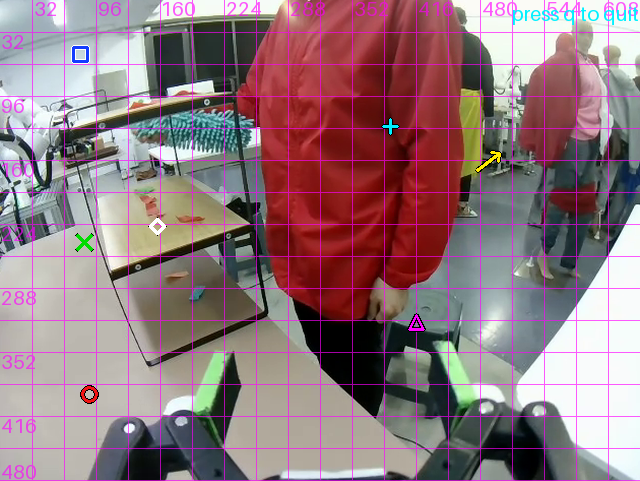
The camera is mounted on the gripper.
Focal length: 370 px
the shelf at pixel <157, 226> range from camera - 0.521 metres
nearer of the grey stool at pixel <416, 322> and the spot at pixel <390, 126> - the spot at pixel <390, 126>
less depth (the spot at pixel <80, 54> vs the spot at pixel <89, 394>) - the spot at pixel <89, 394>
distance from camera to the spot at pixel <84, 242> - 0.892 metres
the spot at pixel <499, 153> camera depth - 3.972 metres
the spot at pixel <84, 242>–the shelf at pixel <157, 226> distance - 0.561 metres
